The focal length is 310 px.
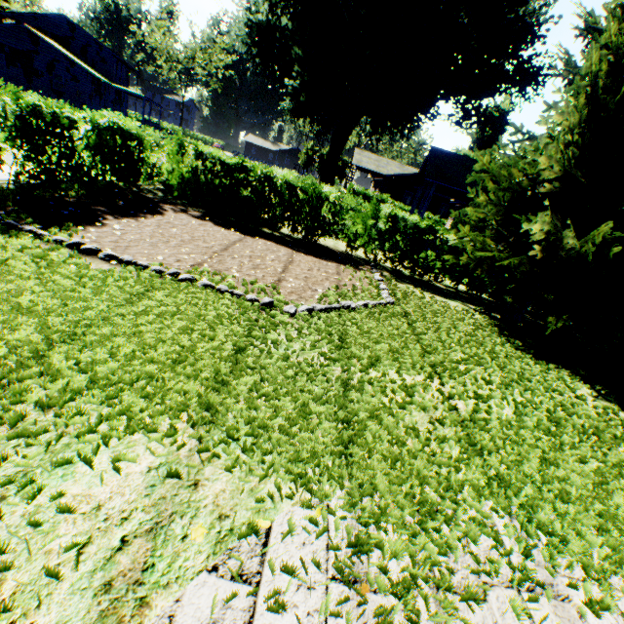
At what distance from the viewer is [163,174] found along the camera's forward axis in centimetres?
1028

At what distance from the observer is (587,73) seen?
5.96m

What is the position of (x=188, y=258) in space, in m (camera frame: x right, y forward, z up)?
(-2.29, 5.80, 0.99)

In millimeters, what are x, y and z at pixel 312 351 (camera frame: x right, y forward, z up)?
(6, 4039, -511)

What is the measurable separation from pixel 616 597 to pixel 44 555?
3729 mm

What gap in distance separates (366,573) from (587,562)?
1.90 m

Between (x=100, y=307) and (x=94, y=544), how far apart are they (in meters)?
2.51

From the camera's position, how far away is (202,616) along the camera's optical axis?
1.53 m

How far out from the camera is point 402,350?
4875 millimetres

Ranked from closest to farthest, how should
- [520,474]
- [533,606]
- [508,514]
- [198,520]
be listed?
[198,520] < [533,606] < [508,514] < [520,474]

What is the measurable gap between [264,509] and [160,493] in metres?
0.68

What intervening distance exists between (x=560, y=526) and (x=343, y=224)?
847 cm

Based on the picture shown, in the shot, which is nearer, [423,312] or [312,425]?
[312,425]

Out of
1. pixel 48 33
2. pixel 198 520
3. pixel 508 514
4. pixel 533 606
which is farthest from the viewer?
pixel 48 33

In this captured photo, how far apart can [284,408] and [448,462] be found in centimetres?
164

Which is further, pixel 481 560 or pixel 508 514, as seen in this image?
pixel 508 514

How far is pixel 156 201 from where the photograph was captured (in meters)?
9.18

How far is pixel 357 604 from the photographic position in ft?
5.74

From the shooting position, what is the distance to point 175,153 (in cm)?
913

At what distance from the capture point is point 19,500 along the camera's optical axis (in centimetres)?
173

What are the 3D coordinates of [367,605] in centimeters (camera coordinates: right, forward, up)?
(31, 177, -167)

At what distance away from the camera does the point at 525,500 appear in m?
2.84

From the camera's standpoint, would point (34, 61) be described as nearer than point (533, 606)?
No
